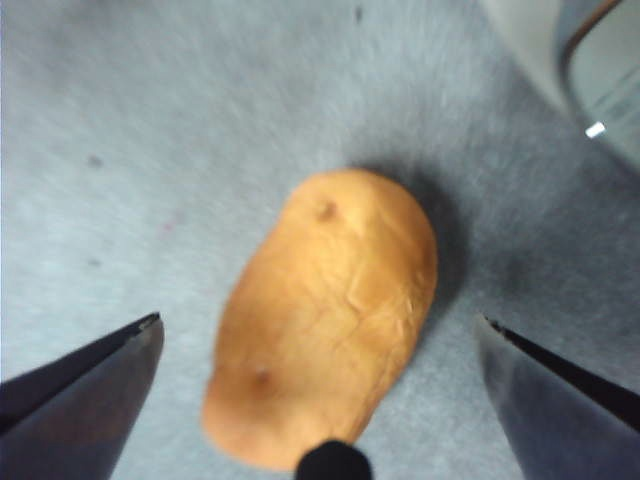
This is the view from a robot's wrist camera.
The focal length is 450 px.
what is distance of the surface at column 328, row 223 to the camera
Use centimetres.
12.5
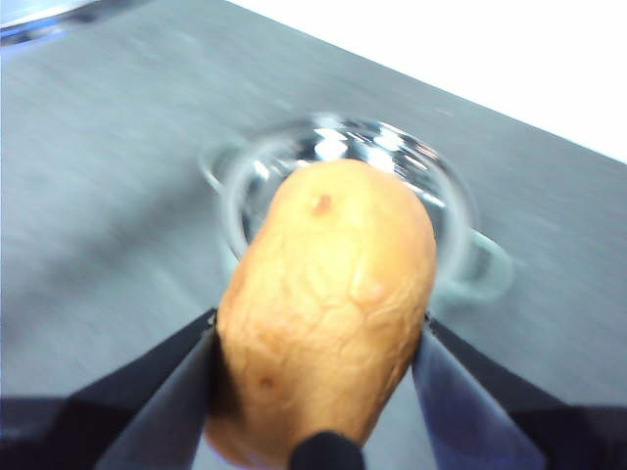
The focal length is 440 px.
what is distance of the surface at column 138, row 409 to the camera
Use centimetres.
7.7
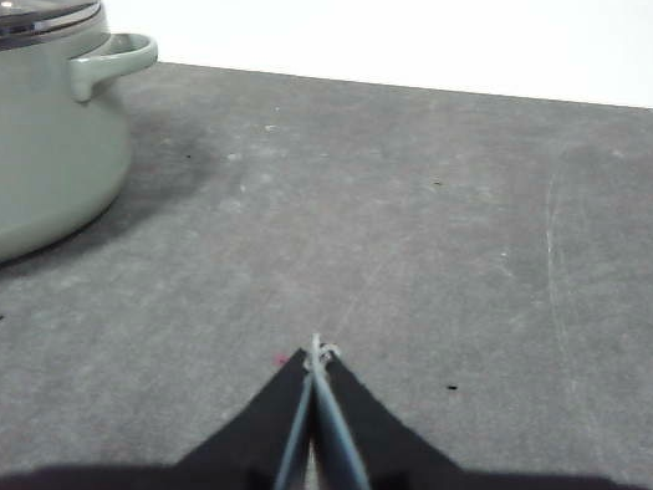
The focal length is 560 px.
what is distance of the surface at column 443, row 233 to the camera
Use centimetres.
42.0
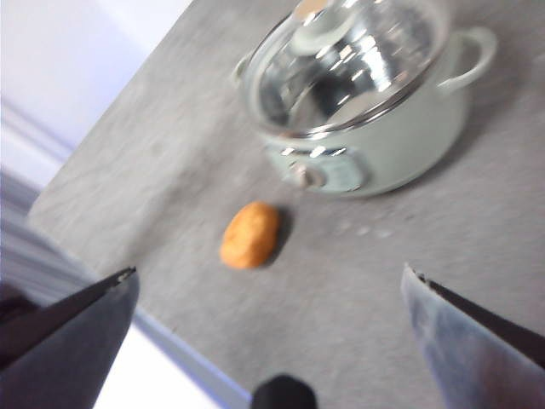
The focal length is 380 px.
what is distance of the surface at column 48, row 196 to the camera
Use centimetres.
82.4
